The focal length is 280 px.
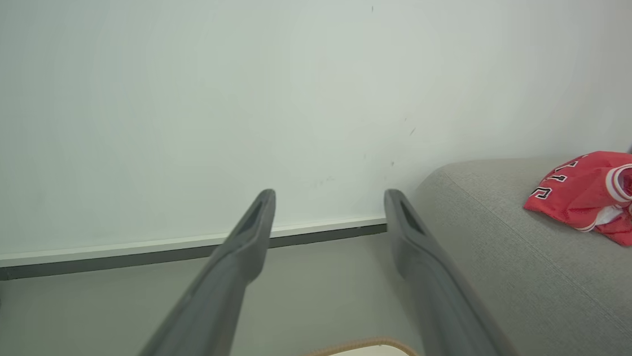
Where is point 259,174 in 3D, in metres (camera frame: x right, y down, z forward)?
(-0.127, -0.008, 0.640)

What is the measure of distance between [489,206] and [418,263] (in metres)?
0.50

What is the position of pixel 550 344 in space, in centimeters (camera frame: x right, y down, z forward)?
(33.7, 23.9, 35.1)

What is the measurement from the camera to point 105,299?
597 millimetres

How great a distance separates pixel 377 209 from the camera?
80.6cm

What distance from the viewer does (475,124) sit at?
2.426ft

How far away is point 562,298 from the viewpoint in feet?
1.16

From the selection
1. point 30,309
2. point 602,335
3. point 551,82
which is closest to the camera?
point 602,335

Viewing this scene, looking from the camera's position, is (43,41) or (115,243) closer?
(43,41)

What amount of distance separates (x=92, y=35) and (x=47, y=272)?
541mm

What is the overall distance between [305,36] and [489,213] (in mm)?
470

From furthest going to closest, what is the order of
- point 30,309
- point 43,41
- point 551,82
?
1. point 551,82
2. point 30,309
3. point 43,41

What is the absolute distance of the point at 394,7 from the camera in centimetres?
52.8

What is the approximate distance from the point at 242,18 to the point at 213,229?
18.50 inches

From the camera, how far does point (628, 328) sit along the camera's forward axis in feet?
0.97

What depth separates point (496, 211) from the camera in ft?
1.55

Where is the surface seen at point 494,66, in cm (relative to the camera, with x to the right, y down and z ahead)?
(44.5, -27.6, 65.8)

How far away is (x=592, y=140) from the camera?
93.1 centimetres

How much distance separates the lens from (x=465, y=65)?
0.64 meters

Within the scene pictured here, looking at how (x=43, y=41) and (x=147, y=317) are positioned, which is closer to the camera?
(x=43, y=41)

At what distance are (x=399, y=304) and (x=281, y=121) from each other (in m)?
0.53

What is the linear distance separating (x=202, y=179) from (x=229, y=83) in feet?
0.72
